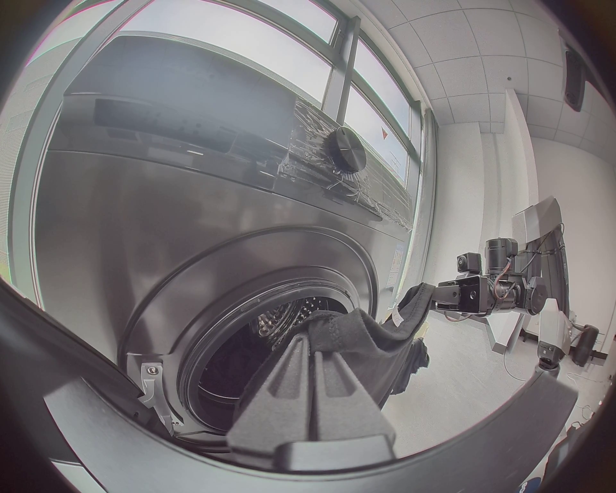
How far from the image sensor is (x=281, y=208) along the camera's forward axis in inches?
6.06

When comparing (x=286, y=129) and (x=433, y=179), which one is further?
(x=433, y=179)

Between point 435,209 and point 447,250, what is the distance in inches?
22.38

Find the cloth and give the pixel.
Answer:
(365, 339)

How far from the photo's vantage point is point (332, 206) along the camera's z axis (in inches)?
7.63

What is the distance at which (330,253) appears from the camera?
0.733 feet

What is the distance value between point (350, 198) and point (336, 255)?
7.9 centimetres

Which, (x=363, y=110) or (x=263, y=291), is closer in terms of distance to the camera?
(x=263, y=291)

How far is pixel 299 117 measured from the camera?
0.469 feet

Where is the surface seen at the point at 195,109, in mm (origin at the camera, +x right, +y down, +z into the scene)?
(-80, -99, 84)

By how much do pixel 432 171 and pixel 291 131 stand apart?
8.225 feet

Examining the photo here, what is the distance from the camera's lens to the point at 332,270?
0.781 feet

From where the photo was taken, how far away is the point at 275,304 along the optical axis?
0.580 ft

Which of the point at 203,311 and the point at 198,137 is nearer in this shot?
the point at 198,137

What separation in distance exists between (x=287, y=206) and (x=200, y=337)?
0.507 ft

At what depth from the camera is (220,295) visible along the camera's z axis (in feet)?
0.47

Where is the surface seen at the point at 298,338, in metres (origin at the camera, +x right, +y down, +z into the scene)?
(-0.004, 0.038, 0.063)

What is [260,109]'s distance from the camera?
0.12 meters
